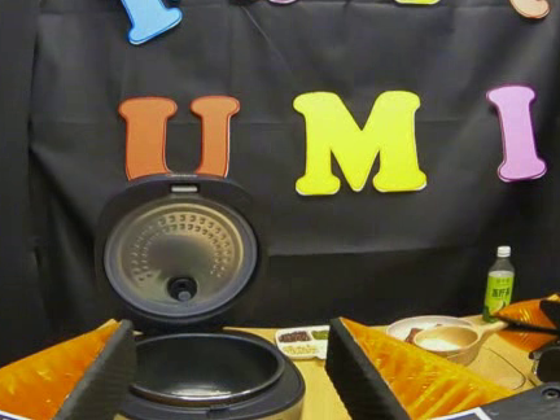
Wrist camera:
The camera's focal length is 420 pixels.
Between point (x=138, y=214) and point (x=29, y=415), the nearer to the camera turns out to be point (x=29, y=415).
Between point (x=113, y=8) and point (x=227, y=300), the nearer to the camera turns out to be point (x=227, y=300).
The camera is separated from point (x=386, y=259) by 102.6 centimeters.
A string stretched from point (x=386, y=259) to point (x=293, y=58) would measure 63.7 centimeters.
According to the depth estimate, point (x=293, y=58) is 100.5 centimeters from the camera.
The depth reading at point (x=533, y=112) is 97.1 centimeters.
